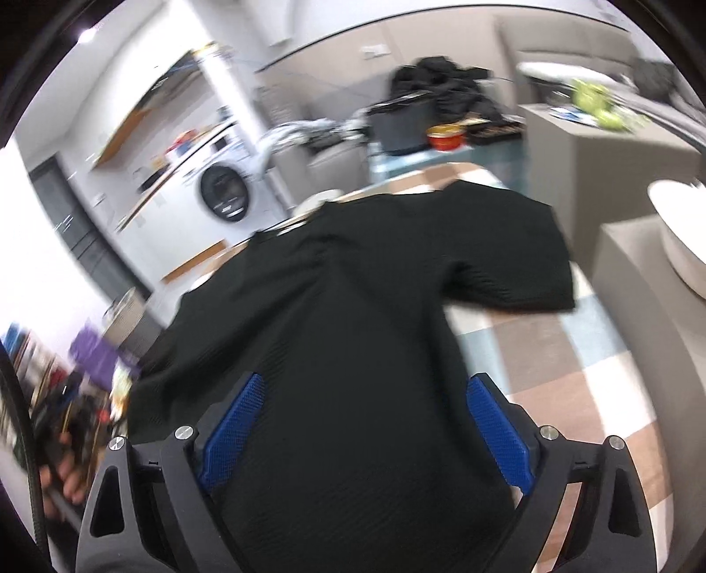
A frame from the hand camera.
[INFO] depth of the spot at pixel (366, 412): 0.20 meters.
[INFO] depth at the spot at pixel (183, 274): 2.69 meters.
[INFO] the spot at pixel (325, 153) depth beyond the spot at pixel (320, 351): 1.42 meters.
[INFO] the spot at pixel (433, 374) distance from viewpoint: 0.20 meters.
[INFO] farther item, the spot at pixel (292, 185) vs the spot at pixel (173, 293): The spot at pixel (173, 293).
